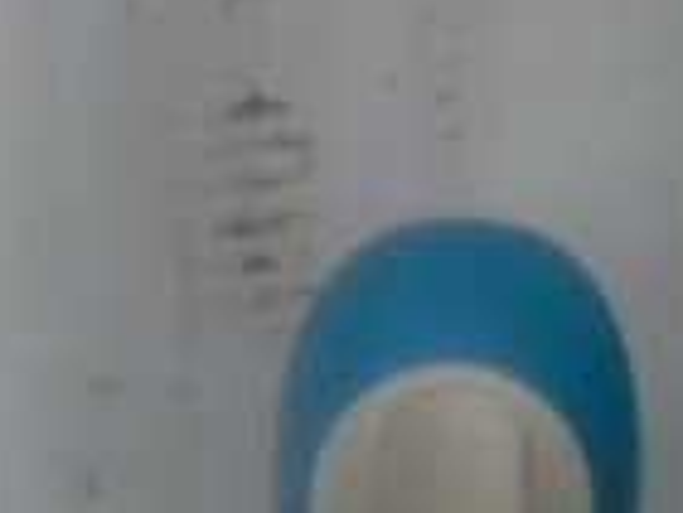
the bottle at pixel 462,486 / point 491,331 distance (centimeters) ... 2.3
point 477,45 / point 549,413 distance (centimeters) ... 20.3
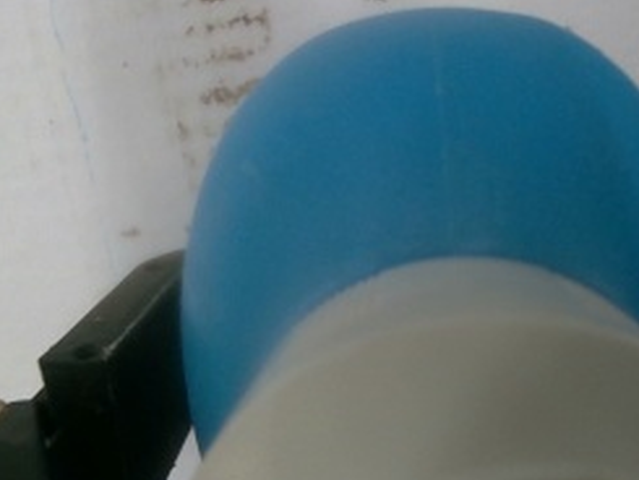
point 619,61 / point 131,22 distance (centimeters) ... 17.1
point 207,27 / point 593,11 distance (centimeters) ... 13.3
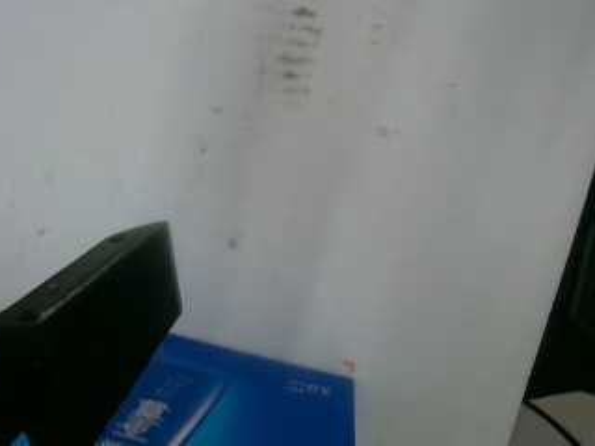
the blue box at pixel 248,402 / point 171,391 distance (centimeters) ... 4.9
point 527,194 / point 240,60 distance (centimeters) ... 23.7
